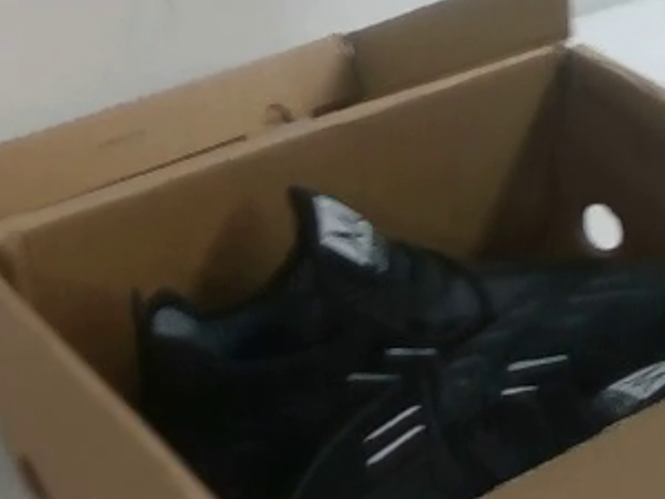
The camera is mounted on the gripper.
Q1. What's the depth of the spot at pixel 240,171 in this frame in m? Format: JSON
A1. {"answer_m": 0.576}

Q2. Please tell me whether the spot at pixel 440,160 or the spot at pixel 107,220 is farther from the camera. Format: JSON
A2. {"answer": "spot at pixel 440,160"}

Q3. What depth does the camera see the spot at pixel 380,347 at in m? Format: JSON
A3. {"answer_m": 0.555}

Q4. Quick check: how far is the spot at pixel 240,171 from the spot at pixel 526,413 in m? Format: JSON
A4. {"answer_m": 0.159}

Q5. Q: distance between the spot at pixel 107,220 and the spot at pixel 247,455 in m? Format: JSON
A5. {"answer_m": 0.109}

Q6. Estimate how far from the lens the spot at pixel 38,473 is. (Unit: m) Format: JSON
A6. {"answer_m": 0.536}

